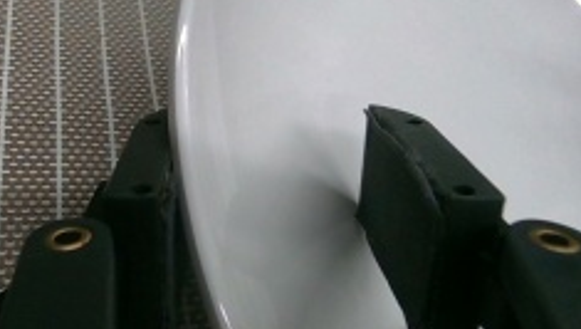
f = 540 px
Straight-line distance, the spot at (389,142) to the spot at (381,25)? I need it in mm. 84
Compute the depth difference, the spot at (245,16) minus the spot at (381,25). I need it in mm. -53
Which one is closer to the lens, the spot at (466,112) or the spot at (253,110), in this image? spot at (253,110)
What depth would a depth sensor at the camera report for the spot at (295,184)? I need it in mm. 105
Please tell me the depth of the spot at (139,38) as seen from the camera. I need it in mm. 155
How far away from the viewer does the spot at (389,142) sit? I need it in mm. 92
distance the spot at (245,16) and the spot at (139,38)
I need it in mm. 55
